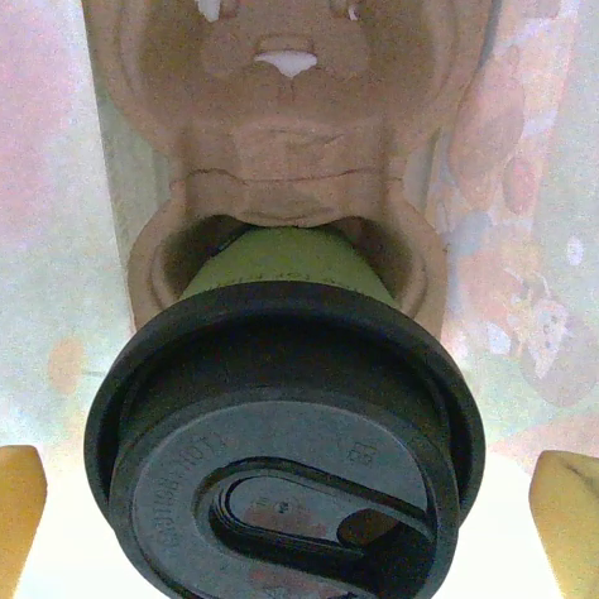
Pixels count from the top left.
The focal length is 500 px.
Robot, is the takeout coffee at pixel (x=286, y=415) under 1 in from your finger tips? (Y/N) Y
